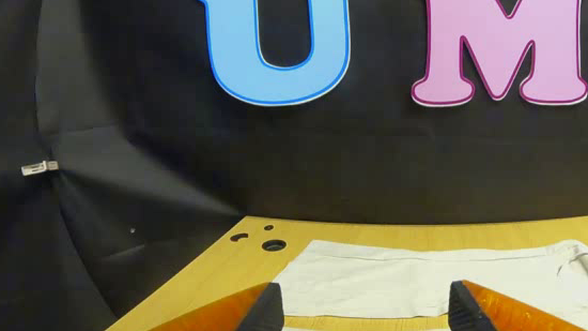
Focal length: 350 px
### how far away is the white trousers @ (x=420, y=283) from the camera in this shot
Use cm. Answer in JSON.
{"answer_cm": 52.4}

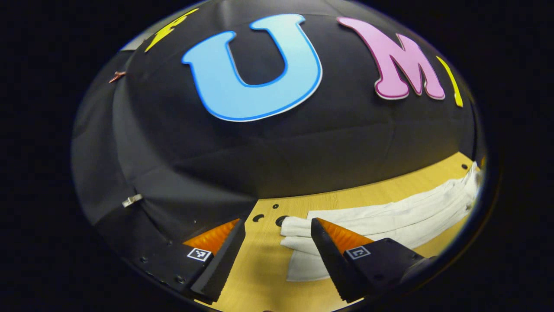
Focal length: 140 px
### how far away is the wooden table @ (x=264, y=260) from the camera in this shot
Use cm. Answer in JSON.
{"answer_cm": 25.9}

